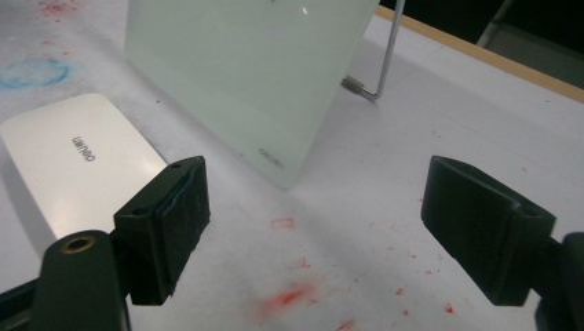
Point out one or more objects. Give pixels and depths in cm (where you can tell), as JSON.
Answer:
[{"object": "white eraser", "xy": [75, 166], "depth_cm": 16.8}, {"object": "glass board", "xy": [249, 76]}]

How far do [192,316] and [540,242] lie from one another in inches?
5.64

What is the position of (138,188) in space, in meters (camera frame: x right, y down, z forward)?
(-0.084, 0.013, 0.163)

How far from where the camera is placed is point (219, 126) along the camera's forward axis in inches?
8.89

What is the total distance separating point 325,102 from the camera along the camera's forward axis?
6.72 inches

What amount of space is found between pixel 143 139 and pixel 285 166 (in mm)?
91

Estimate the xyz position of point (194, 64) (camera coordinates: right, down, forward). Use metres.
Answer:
(-0.073, -0.076, 0.226)

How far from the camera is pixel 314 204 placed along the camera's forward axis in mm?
198

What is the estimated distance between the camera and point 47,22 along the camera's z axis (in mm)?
307

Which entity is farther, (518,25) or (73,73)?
(518,25)

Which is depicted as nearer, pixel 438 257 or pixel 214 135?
pixel 438 257

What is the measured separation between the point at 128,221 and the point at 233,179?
0.140 m

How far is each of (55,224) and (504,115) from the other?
14.44 inches

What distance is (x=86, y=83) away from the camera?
25.2 cm

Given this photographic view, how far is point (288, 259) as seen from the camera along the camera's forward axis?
0.171 meters

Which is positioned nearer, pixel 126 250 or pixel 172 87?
pixel 126 250

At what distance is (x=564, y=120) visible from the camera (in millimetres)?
298

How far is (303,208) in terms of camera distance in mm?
195
